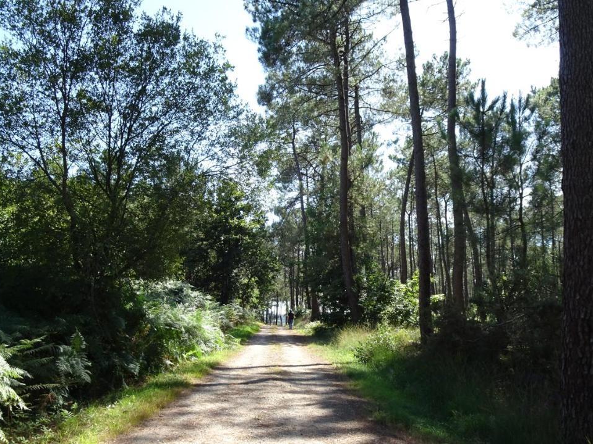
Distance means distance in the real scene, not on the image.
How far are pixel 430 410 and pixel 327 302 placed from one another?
52.0 feet

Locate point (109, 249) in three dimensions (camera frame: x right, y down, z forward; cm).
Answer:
(-422, 63, 1021)

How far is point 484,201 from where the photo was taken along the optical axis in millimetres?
11928

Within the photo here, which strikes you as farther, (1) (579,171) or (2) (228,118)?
(2) (228,118)

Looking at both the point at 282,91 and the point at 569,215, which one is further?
the point at 282,91

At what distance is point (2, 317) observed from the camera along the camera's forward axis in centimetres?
786

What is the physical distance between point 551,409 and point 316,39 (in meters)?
14.1

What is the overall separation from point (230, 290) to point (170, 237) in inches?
800

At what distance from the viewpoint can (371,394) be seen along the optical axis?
825 centimetres

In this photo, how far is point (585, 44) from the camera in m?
5.55

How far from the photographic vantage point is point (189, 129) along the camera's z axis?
36.8ft

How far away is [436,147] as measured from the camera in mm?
23397

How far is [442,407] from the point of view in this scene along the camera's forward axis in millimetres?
7176

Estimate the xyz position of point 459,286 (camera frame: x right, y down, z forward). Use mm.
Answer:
(4810, 1923, 13591)

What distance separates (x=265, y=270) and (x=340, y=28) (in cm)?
2156

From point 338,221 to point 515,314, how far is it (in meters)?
15.2

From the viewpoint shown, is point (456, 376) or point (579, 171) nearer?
point (579, 171)

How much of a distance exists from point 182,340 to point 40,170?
5.62 m

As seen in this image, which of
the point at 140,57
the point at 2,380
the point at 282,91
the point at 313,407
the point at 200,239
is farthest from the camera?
the point at 200,239

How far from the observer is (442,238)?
39.1 meters

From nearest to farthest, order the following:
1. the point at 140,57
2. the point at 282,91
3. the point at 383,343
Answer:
the point at 140,57 < the point at 383,343 < the point at 282,91

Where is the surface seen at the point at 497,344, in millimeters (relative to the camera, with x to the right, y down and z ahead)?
(3814, 2326, 8734)

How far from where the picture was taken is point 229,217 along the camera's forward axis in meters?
30.2
